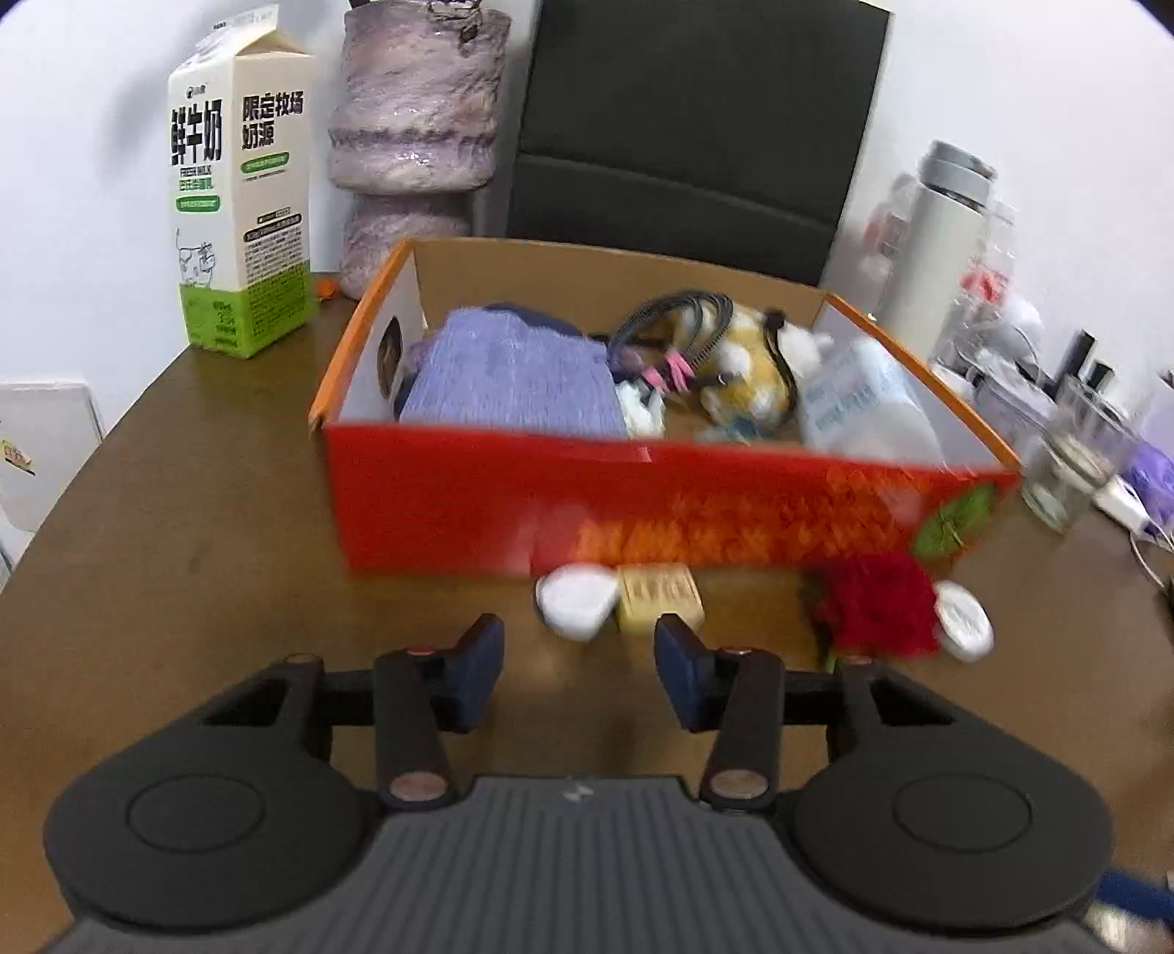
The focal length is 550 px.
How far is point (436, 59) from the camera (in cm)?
26.5
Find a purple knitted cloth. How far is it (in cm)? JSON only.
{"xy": [514, 379], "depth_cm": 24.7}
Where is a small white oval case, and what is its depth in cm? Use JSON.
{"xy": [577, 599], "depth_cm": 19.3}
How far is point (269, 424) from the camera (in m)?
0.258
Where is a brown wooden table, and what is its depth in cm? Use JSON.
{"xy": [221, 470], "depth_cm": 22.5}
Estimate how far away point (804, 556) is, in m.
0.226
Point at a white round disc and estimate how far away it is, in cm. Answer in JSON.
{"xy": [963, 618], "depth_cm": 21.8}
